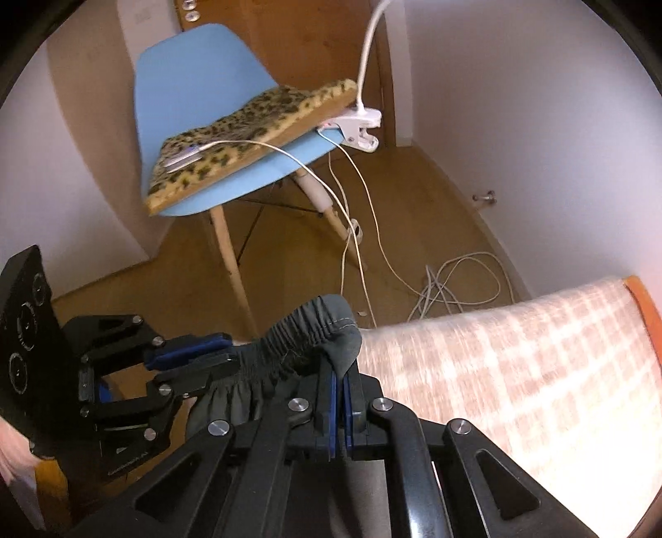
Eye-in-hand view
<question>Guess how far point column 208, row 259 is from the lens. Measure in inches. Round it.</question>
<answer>Relative to the camera, point column 208, row 259 sits at a depth of 31in.</answer>
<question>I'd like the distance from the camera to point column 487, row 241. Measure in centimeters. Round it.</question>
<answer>Point column 487, row 241 appears at a camera distance of 65cm.</answer>
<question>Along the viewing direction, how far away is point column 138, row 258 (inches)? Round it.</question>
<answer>The depth of point column 138, row 258 is 33in.</answer>
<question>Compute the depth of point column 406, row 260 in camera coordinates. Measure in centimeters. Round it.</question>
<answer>Seen from the camera, point column 406, row 260 lies at a depth of 67cm.</answer>
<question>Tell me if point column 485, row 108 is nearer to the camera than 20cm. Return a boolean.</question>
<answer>false</answer>
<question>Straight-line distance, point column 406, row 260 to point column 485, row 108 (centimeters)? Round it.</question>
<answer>The distance of point column 406, row 260 from point column 485, row 108 is about 57cm.</answer>
